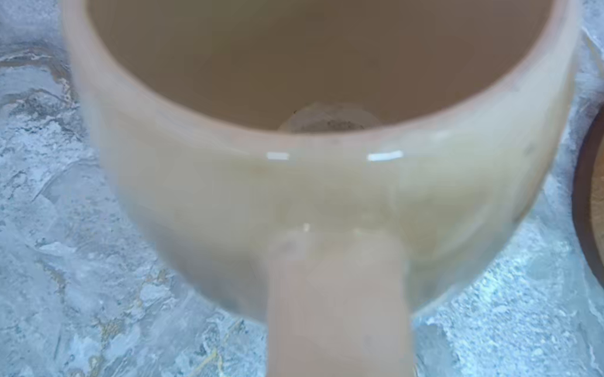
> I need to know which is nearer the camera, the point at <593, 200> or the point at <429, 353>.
That would be the point at <593, 200>.
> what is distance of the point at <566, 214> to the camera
It's 15.6cm away.
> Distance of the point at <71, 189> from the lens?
Roughly 17.3cm.
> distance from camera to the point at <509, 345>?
The camera is 16.4cm from the point at <509, 345>.
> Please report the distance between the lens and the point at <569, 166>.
Its depth is about 15.4cm.
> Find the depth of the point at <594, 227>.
Looks like 14.5cm.
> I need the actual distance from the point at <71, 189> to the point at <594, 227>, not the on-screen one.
Somewhere around 20.9cm.
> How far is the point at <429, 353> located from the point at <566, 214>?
Roughly 7.8cm in a straight line.
